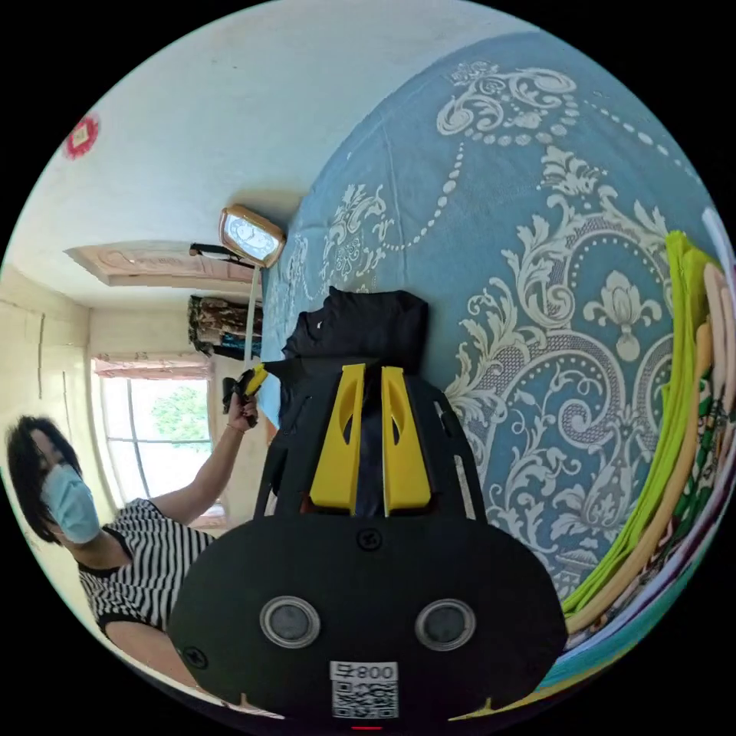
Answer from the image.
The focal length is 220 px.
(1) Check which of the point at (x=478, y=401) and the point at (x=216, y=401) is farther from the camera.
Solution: The point at (x=216, y=401).
